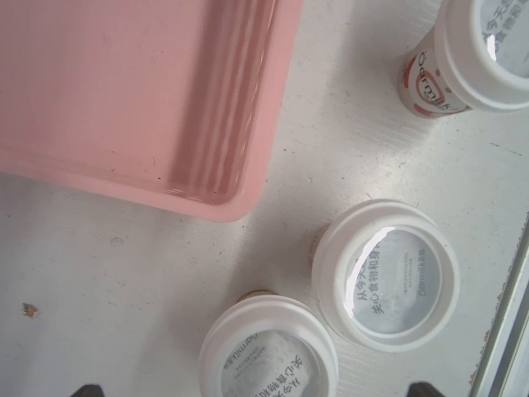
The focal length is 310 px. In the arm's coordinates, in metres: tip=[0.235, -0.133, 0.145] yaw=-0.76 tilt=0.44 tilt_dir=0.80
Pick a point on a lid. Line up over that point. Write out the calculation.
Lid: pixel (267, 350)
Where the gripper would land: (236, 312)
Gap right in the picture ≈ 0.016 m
Gap up in the picture ≈ -0.017 m
Picture right, in the arm's axes = (cos(yaw), sin(yaw)) = (cos(-0.76), sin(-0.76)) = (0.725, -0.689)
Picture up, in the arm's axes = (-sin(yaw), cos(yaw)) = (0.689, 0.725)
Move = gap right × picture right + gap up × picture up = 0.016 × (0.725, -0.689) + (-0.017) × (0.689, 0.725) = (0.000, -0.023) m
Goal = tip + move = (0.235, -0.133) + (0.000, -0.023) = (0.235, -0.156) m
Length of the move = √(0.000² + (-0.023)²) = 0.023 m
Lined up to begin with (within 0.02 m)? 0.023 ≥ 0.02, so no
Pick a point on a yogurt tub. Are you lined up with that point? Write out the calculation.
Yogurt tub: pixel (508, 41)
Where the gripper would land: (236, 312)
Gap right in the picture ≈ 0.131 m
Gap up in the picture ≈ 0.125 m
Picture right, in the arm's axes = (cos(yaw), sin(yaw)) = (cos(-0.76), sin(-0.76)) = (0.725, -0.689)
Picture up, in the arm's axes = (-sin(yaw), cos(yaw)) = (0.689, 0.725)
Move = gap right × picture right + gap up × picture up = 0.131 × (0.725, -0.689) + 0.125 × (0.689, 0.725) = (0.181, 0.000) m
Goal = tip + move = (0.235, -0.133) + (0.181, 0.000) = (0.416, -0.133) m
Length of the move = √(0.181² + 0.000²) = 0.181 m
Lined up (within 0.02 m)? 0.181 ≥ 0.02, so no
